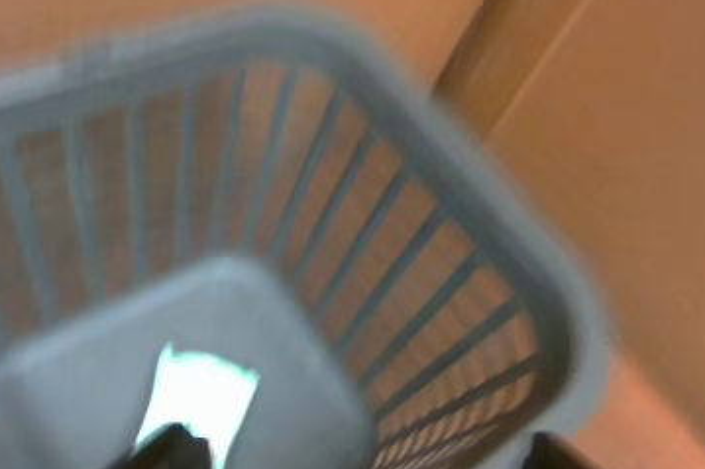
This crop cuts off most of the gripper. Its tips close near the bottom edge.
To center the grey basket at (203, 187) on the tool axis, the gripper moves 12cm left and 10cm down.
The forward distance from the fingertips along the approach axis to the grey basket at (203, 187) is 37cm.
